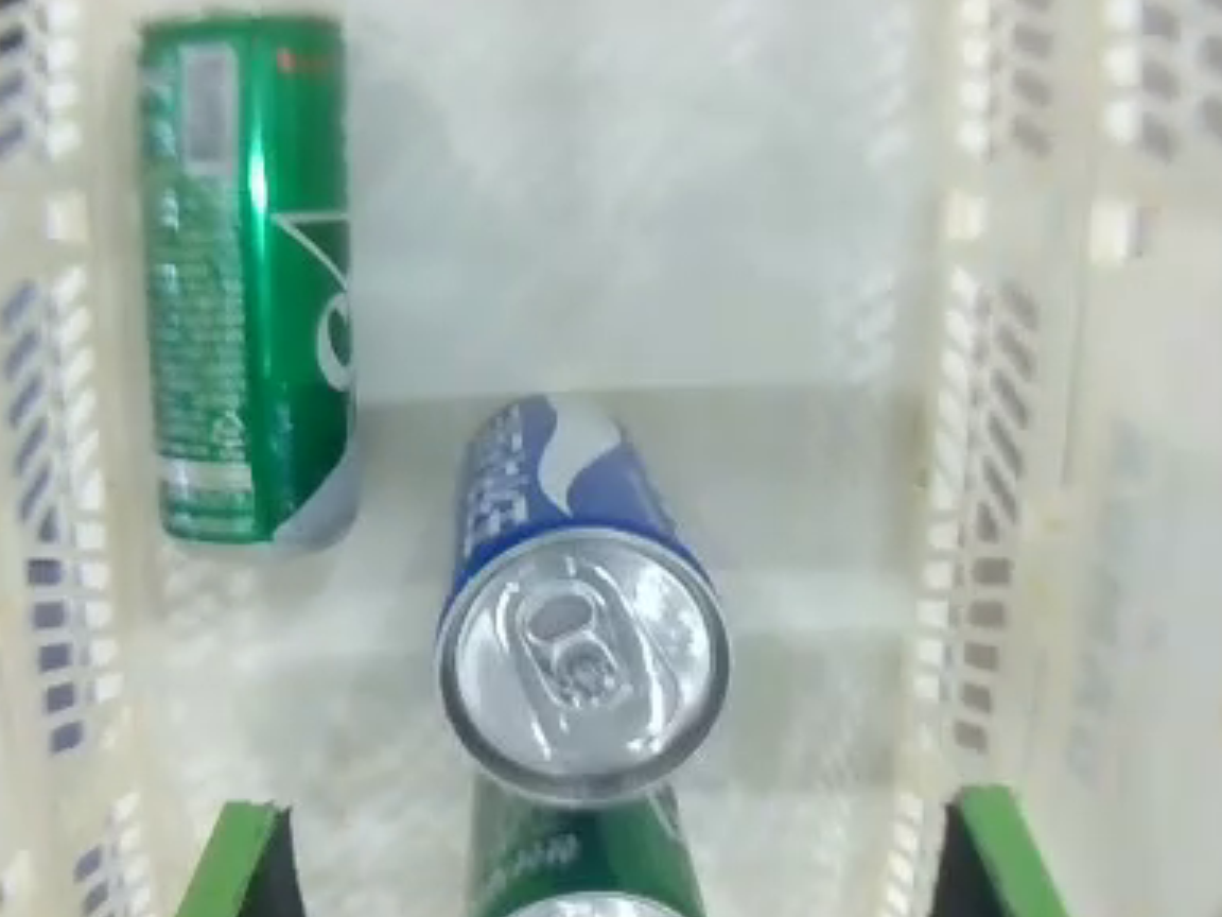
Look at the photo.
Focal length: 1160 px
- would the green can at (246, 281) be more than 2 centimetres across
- Yes.
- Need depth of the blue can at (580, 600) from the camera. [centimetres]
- Approx. 19.1 centimetres.
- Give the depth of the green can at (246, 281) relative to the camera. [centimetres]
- Approx. 25.3 centimetres.
